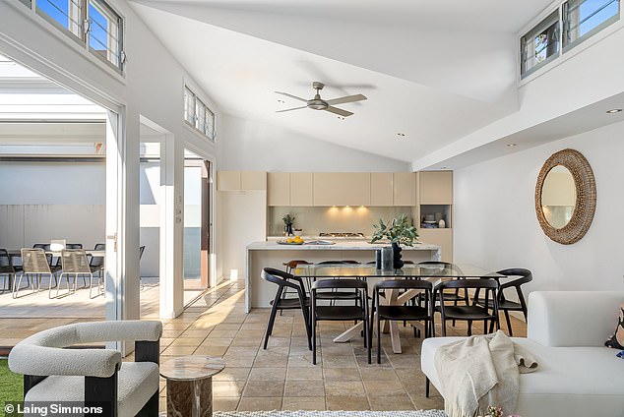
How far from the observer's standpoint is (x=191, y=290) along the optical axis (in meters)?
7.56

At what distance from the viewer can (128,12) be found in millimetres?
4066

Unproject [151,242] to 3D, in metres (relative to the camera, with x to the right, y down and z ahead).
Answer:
(-3.28, 0.69, 8.98)

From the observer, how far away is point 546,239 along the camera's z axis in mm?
4930

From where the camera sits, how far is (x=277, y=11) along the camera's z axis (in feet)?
13.4

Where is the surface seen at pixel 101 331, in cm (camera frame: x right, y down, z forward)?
(-116, 68, 242)

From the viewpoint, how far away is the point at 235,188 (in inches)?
332

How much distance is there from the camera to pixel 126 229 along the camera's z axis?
3.96 m

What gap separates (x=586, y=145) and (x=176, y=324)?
4.81 metres

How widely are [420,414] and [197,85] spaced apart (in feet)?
18.2

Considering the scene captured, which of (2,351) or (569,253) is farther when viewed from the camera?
(569,253)

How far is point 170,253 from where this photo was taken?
216 inches

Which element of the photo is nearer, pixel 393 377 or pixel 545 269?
pixel 393 377

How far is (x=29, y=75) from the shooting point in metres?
2.98

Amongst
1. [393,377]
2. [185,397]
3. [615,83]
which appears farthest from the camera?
[393,377]

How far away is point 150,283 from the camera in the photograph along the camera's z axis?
26.9 feet

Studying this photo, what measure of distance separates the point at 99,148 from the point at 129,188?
0.42 metres

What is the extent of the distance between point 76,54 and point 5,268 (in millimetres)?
1625

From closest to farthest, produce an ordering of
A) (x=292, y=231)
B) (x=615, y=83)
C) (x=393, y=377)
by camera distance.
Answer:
(x=615, y=83)
(x=393, y=377)
(x=292, y=231)

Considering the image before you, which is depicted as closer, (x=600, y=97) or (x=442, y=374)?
(x=442, y=374)

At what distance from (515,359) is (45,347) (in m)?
2.44

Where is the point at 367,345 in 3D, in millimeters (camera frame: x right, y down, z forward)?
(510, 1260, 4039)

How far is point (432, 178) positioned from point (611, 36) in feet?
17.9
